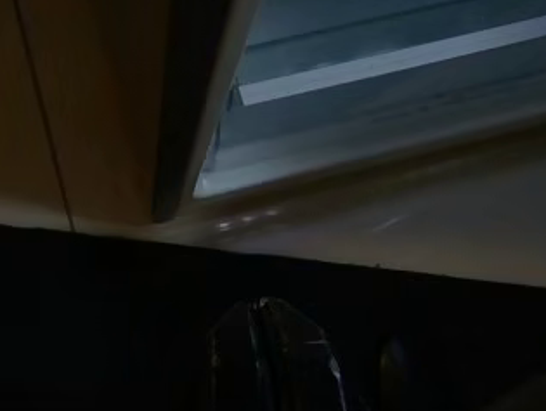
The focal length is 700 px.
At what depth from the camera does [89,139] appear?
25.54 inches

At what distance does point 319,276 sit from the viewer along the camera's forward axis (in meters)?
0.666

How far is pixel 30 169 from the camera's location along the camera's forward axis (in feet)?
2.084

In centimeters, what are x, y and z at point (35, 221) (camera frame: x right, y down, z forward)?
(-22.1, 1.5, 62.7)

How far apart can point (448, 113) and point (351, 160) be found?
9.6 centimetres

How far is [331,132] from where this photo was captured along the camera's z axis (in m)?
0.597

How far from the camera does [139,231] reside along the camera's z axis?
63.8 cm

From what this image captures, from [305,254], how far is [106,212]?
0.640ft

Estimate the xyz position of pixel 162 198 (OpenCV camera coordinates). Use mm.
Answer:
(-93, -5, 577)

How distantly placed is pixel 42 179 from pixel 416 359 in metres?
0.397

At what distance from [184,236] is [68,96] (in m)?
0.176

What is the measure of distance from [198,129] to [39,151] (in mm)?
281

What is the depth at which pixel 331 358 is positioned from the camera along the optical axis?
0.282 ft

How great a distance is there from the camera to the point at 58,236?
62.5cm

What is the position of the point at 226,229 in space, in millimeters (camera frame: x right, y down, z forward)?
(-45, 24, 661)

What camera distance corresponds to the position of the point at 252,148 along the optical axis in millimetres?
566

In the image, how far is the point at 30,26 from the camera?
2.191 ft
